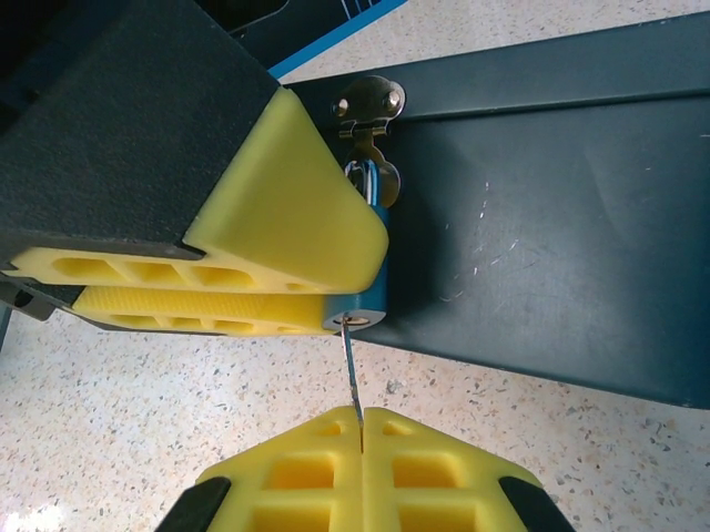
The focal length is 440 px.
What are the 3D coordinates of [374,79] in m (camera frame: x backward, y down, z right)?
(-0.117, -0.052, 0.005)

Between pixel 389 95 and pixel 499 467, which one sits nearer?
pixel 499 467

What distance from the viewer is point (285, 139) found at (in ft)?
0.259

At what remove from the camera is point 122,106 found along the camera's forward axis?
7.3 centimetres

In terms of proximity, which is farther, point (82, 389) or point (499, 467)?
point (82, 389)

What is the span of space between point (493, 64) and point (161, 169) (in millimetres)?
75

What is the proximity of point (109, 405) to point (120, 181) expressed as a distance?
10.63 inches

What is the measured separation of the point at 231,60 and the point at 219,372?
0.222m

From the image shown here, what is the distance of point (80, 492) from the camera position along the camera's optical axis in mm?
247

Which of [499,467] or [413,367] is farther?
[413,367]

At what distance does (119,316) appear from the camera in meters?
0.107

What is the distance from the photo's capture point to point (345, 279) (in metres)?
0.088

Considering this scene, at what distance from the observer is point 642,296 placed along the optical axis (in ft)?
0.280

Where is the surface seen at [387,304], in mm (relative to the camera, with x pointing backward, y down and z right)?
(-115, 9, 8)

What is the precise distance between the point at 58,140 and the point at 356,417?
7.1 centimetres

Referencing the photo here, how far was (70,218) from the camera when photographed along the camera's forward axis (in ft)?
0.215

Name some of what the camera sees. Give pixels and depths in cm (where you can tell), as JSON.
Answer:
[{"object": "key", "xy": [352, 378]}, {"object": "padlock", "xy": [378, 277], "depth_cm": 9.6}]

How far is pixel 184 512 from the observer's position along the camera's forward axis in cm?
5.7
